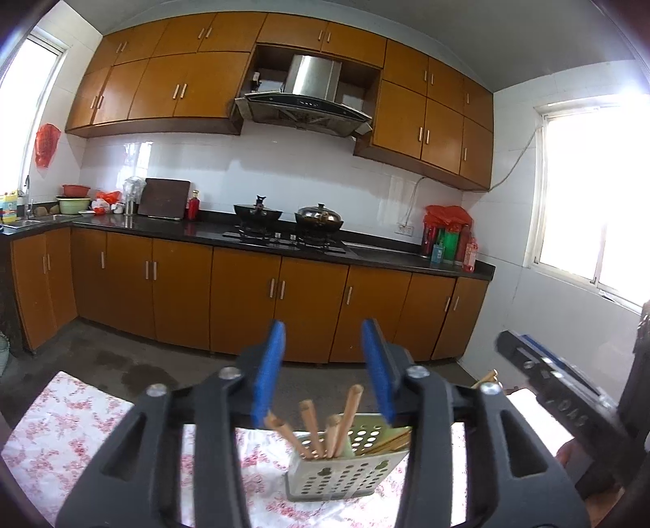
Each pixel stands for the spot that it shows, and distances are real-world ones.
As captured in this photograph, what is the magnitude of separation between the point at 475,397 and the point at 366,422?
24.6cm

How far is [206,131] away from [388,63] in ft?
4.789

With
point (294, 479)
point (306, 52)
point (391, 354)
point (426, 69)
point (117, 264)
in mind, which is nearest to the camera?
point (391, 354)

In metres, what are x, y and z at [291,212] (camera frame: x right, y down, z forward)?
(-0.248, -0.399, 1.856)

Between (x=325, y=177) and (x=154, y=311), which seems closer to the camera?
(x=154, y=311)

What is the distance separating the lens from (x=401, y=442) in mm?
221

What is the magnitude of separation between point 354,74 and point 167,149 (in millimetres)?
1590

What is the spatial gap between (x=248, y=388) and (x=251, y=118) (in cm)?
193.0

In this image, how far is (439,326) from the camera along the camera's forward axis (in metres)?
1.648

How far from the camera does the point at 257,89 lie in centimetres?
155.9

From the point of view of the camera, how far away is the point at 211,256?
1263 millimetres

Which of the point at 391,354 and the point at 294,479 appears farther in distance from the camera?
the point at 294,479

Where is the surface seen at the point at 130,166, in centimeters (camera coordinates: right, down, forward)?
(-163.7, -83.5, 152.1)

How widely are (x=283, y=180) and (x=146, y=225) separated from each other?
1044 mm

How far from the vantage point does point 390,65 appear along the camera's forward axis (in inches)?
52.88

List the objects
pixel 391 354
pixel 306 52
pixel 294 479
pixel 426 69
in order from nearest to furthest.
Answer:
pixel 391 354 → pixel 294 479 → pixel 306 52 → pixel 426 69

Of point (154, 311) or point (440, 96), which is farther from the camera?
point (440, 96)

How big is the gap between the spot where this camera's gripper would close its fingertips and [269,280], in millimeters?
1260

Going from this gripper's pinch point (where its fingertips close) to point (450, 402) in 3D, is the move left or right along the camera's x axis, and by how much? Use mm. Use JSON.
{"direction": "right", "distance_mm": 41}

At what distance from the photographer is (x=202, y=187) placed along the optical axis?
1688 mm

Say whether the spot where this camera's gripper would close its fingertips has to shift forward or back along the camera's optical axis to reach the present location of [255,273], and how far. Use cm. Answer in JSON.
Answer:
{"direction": "forward", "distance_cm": 119.9}

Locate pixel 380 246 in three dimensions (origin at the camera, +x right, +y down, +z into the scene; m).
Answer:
(0.463, -0.155, 2.018)

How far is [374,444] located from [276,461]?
0.569 feet

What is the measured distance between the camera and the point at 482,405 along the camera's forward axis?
6.2cm

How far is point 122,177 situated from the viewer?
1521mm

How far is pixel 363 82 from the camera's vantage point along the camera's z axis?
63.23 inches

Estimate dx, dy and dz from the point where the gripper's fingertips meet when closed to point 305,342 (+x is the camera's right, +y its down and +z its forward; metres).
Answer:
(-0.113, 0.440, 1.356)
